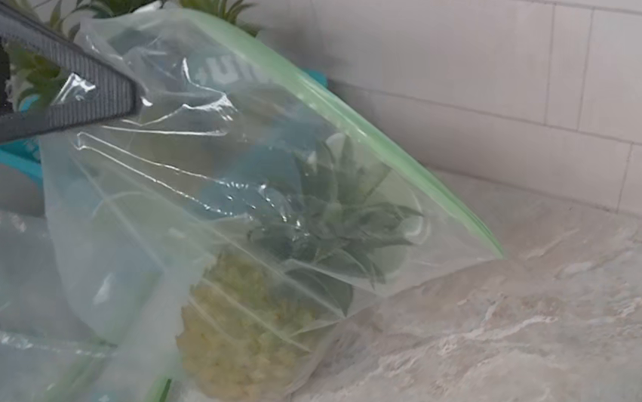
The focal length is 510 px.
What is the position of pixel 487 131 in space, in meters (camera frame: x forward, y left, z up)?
(0.588, -0.196, 0.076)

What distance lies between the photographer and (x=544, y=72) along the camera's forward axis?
1.659ft

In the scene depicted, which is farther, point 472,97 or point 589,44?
point 472,97

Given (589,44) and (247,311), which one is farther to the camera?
(589,44)

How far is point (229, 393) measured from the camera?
45.2 centimetres

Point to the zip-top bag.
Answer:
(192,189)

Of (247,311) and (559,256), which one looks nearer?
(247,311)

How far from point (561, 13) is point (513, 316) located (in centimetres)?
27.1

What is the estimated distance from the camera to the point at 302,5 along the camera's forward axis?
0.643 metres

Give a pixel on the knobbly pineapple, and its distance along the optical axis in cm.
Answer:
[239,354], 42.1 cm

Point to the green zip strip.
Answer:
(381, 142)

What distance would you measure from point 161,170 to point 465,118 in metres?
0.371

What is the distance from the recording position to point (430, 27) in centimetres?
56.0

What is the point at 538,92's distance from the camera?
1.714ft

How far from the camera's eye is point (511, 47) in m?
0.515

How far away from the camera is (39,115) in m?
0.289

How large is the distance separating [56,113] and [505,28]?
1.290 ft

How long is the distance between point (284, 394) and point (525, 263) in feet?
0.905

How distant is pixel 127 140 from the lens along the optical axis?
1.107ft

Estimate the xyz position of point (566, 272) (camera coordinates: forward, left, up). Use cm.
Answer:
(49.0, -25.7, -6.8)
